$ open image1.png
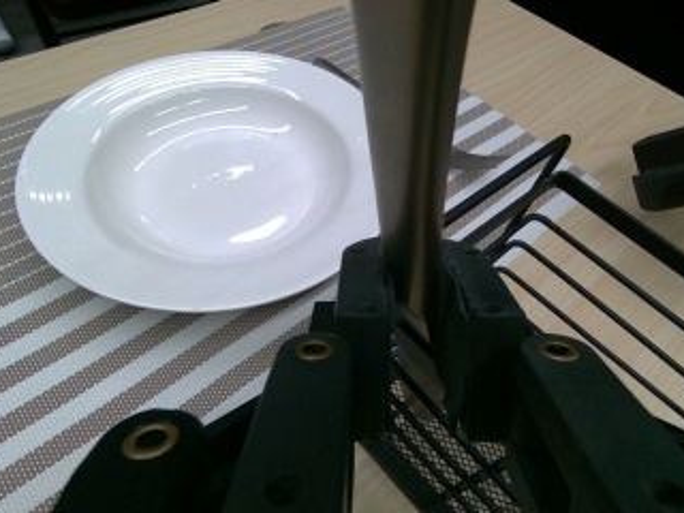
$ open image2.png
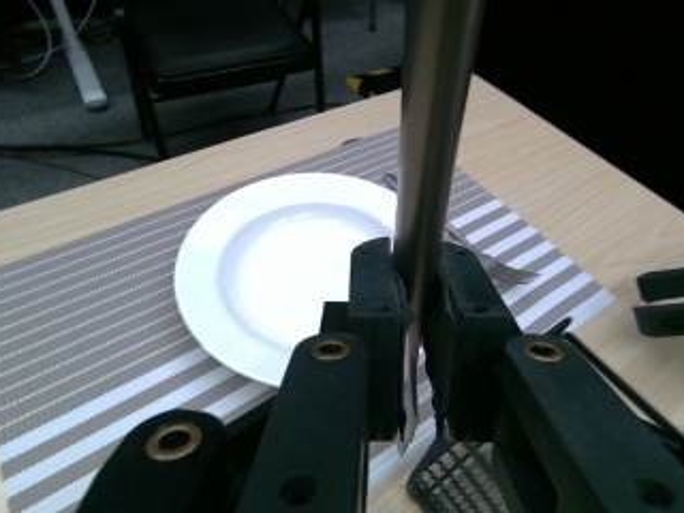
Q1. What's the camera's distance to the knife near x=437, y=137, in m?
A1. 0.067

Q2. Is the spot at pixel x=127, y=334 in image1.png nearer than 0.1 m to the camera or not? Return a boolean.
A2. False

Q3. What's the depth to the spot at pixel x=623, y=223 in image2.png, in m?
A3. 0.463

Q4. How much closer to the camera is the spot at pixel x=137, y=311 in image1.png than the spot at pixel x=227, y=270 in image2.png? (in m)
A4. 0.117

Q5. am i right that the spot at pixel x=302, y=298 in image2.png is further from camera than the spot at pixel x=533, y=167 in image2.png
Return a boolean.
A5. False

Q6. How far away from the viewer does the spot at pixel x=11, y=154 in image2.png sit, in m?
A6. 1.401

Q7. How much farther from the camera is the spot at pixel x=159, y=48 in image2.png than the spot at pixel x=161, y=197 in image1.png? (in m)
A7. 0.760

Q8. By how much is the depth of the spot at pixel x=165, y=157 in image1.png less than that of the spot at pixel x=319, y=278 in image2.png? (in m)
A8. 0.079

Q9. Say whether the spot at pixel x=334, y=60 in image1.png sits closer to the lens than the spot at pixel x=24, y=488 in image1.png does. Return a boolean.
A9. False

